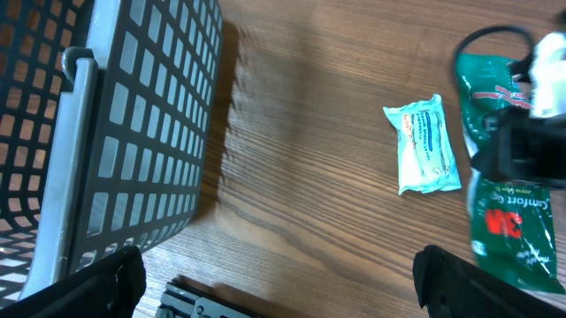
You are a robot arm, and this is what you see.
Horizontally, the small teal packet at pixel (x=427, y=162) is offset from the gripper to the right.
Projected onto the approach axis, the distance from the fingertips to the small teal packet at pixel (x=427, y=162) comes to 24.8 cm.
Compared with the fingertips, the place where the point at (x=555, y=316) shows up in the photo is lower.
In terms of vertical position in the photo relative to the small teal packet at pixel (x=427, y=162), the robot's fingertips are further down.
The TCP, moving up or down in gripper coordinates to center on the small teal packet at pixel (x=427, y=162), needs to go 8.7 cm down.
